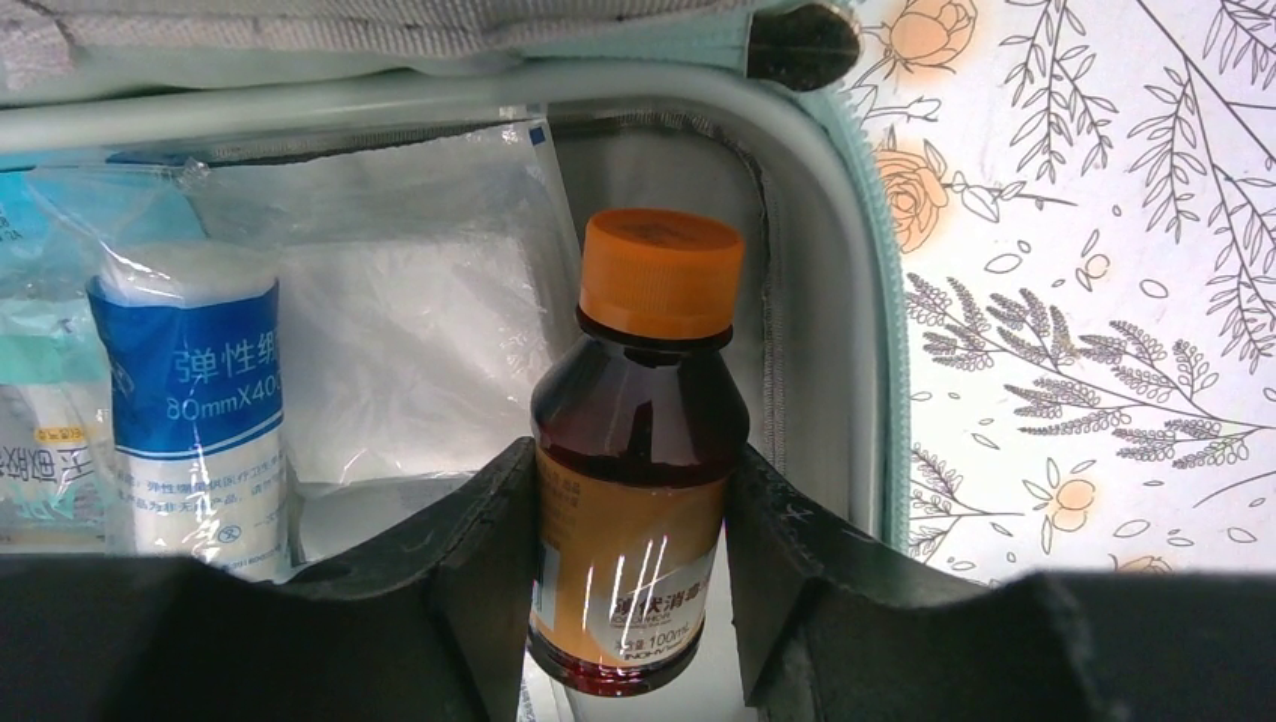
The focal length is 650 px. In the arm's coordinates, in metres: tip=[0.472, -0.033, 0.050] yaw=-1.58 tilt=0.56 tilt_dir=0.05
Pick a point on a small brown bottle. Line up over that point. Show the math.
Small brown bottle: pixel (640, 414)
Where the gripper would land: (631, 449)
Offset right in the picture ≈ 0.003 m
Offset up in the picture ≈ 0.020 m
Picture right, in the arm's axes = (cos(yaw), sin(yaw)) = (cos(-1.58), sin(-1.58)) = (-0.009, -1.000)
Picture up, in the arm's axes = (-sin(yaw), cos(yaw)) = (1.000, -0.009)
Move = offset right × picture right + offset up × picture up = 0.003 × (-0.009, -1.000) + 0.020 × (1.000, -0.009) = (0.020, -0.003) m
New position = tip + move = (0.472, -0.033) + (0.020, -0.003) = (0.492, -0.036) m
Length of the move = √(0.020² + (-0.003)²) = 0.02022 m
Lined up already (within 0.02 m)? 0.02022 ≥ 0.02, so no
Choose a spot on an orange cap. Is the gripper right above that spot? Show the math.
Orange cap: pixel (662, 254)
Where the gripper would land: (631, 449)
Offset right in the picture ≈ 0.007 m
Offset up in the picture ≈ 0.048 m
Picture right, in the arm's axes = (cos(yaw), sin(yaw)) = (cos(-1.58), sin(-1.58)) = (-0.009, -1.000)
Picture up, in the arm's axes = (-sin(yaw), cos(yaw)) = (1.000, -0.009)
Move = offset right × picture right + offset up × picture up = 0.007 × (-0.009, -1.000) + 0.048 × (1.000, -0.009) = (0.048, -0.007) m
New position = tip + move = (0.472, -0.033) + (0.048, -0.007) = (0.520, -0.040) m
Length of the move = √(0.048² + (-0.007)²) = 0.049 m
Lined up (within 0.02 m)? 0.049 ≥ 0.02, so no
